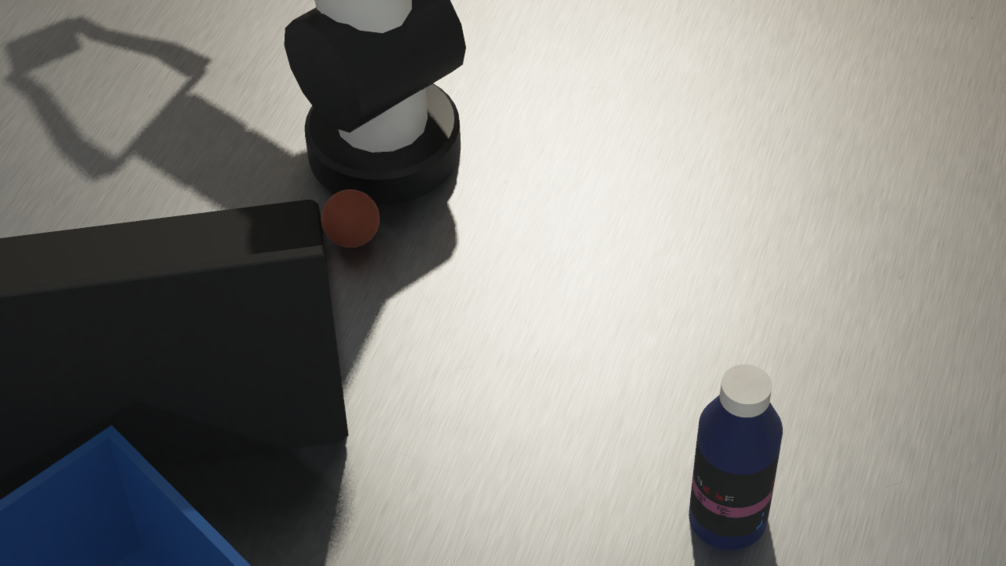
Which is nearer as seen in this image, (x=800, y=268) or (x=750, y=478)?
(x=750, y=478)

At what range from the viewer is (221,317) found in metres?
1.071

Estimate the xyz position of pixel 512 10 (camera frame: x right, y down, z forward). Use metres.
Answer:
(0.008, -0.228, 1.500)

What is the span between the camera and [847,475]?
3.885 ft

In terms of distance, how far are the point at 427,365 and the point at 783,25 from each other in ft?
1.499

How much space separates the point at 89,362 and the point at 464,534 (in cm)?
26.4

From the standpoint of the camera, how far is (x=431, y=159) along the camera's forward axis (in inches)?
52.68

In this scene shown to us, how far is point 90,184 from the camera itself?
1373mm

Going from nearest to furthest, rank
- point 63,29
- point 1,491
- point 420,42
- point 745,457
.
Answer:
1. point 745,457
2. point 1,491
3. point 420,42
4. point 63,29

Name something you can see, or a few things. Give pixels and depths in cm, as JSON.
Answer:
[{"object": "laptop", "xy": [169, 339], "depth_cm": 108.0}, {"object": "bottle", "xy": [736, 461], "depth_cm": 107.5}]

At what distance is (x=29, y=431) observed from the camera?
1.136 meters

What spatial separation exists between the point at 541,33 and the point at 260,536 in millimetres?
526

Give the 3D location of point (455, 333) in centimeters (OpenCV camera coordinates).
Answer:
(-3.4, 3.6, 127.0)

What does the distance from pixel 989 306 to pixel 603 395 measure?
0.949ft

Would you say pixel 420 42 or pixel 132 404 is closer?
pixel 132 404

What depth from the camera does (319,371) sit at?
3.719 ft

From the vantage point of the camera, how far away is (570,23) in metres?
1.489

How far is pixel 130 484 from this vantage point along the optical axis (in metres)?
1.089
